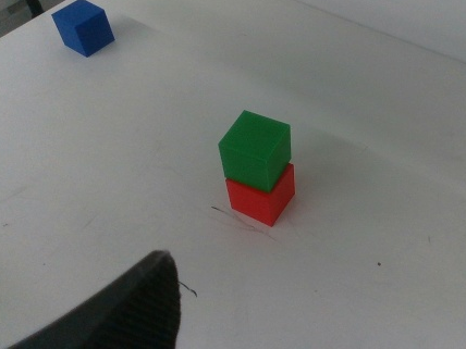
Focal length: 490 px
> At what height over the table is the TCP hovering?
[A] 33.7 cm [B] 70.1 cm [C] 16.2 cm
A
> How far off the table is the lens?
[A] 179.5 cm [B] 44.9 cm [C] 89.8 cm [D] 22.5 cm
B
